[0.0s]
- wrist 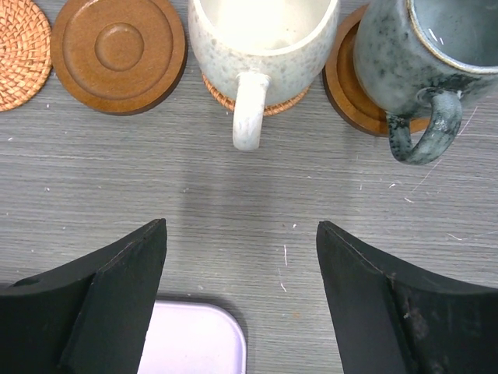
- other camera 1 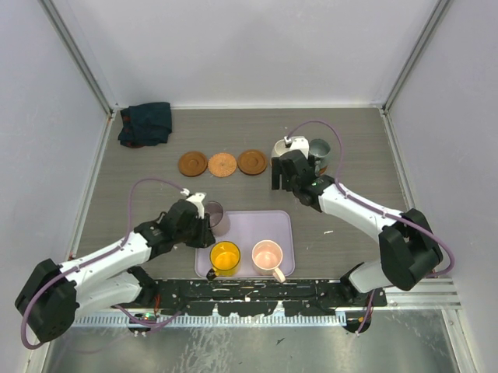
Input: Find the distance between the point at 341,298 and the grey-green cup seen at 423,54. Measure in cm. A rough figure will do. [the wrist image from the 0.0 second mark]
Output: Approximately 13 cm.
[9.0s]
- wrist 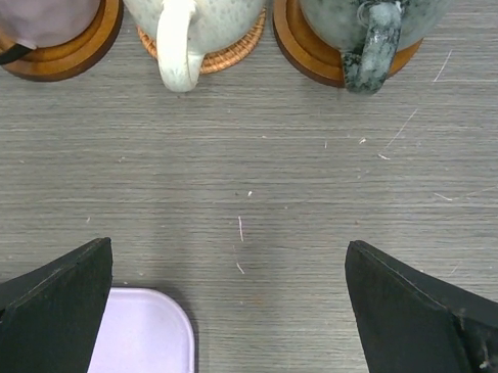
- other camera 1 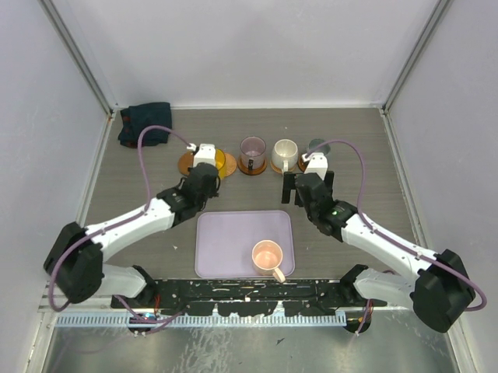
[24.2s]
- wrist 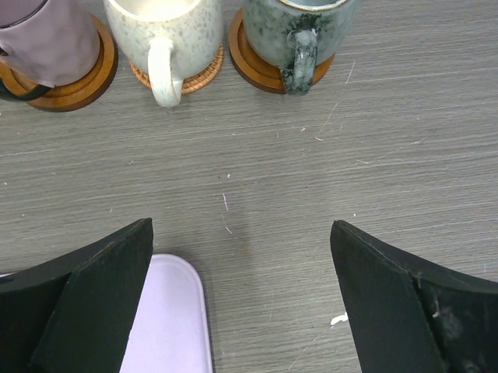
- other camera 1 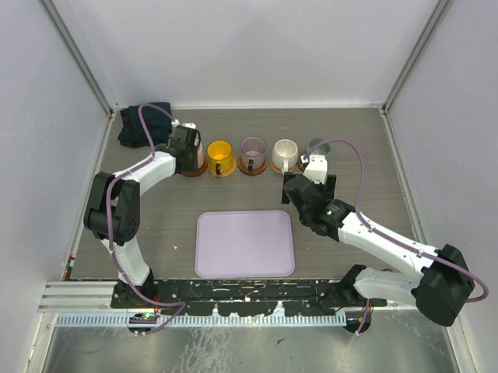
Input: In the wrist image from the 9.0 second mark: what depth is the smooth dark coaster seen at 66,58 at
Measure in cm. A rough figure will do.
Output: Around 28 cm.
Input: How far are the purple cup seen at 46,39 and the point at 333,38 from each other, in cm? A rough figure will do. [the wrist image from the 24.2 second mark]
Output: Approximately 22 cm.
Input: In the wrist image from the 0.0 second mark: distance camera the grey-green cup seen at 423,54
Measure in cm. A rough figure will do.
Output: The grey-green cup seen at 423,54 sits about 16 cm away.
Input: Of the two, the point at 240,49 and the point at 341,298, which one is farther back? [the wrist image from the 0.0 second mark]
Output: The point at 240,49 is the more distant one.
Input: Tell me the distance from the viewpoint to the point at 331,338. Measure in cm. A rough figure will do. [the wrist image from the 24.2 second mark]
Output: That's 27 cm.
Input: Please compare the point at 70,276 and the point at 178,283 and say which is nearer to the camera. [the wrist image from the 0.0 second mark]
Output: Pretty sure it's the point at 70,276.
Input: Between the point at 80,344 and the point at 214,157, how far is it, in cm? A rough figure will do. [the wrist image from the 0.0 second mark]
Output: I get 19 cm.
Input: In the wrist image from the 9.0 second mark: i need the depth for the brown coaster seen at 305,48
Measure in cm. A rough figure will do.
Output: About 29 cm from the camera.
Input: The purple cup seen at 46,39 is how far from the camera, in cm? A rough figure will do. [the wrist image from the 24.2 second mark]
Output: I'd say 23 cm.
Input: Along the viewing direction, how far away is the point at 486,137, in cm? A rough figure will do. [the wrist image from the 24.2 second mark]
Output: Roughly 31 cm from the viewpoint.
